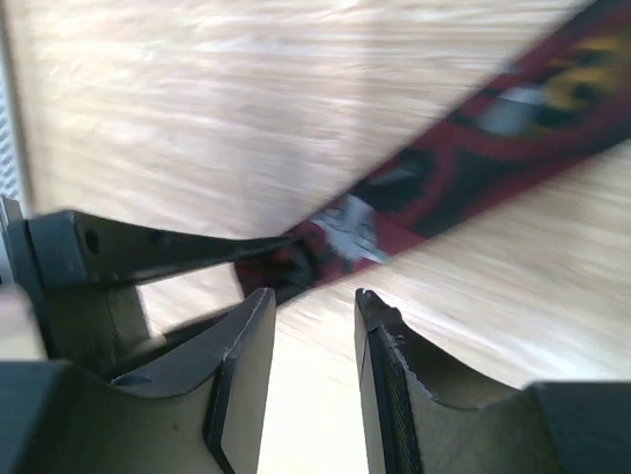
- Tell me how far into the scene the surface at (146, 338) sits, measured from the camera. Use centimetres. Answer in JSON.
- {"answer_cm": 17.4}
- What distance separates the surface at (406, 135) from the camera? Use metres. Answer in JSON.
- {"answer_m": 0.182}
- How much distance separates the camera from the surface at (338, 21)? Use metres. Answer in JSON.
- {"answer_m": 0.193}
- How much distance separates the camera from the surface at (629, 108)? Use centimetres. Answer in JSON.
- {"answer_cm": 13.0}
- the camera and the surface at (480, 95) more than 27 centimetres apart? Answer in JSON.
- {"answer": false}
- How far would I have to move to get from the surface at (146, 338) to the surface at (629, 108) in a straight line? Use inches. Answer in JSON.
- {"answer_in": 7.1}
